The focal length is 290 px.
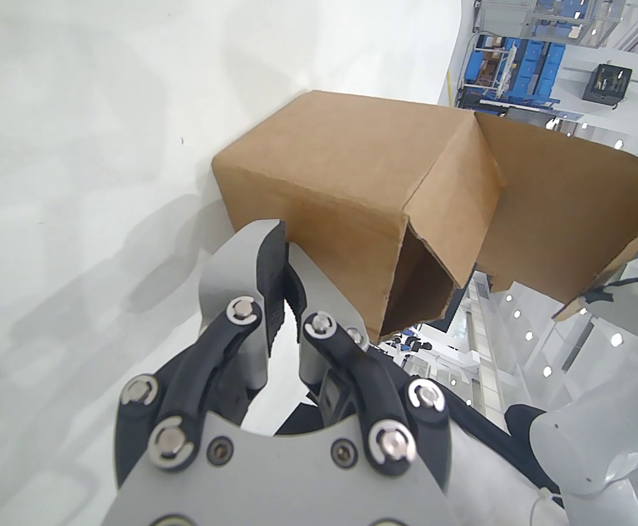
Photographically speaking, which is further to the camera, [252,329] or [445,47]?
[445,47]

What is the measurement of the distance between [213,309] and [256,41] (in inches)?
4.33

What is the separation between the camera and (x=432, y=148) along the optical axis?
111 millimetres

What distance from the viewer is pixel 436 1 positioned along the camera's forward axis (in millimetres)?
316

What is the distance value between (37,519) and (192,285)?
4.15 inches

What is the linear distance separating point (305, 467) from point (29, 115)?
0.326 ft

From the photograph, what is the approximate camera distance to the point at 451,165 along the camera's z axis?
0.115 m

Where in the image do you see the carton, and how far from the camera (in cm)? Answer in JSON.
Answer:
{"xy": [341, 166], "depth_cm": 10.6}

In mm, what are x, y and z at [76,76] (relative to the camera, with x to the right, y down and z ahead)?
(-61, -47, 62)

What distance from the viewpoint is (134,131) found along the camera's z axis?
81 mm

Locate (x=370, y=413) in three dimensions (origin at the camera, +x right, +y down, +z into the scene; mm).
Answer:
(11, 33, 67)

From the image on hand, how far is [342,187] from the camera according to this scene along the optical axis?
0.320 ft

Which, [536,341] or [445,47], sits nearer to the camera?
[445,47]

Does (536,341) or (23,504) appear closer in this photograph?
(23,504)

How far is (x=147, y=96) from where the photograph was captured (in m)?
0.080

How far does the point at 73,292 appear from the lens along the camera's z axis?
8.0cm

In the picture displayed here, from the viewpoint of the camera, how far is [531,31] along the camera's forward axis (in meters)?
4.706

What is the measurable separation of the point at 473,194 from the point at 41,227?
0.155 m
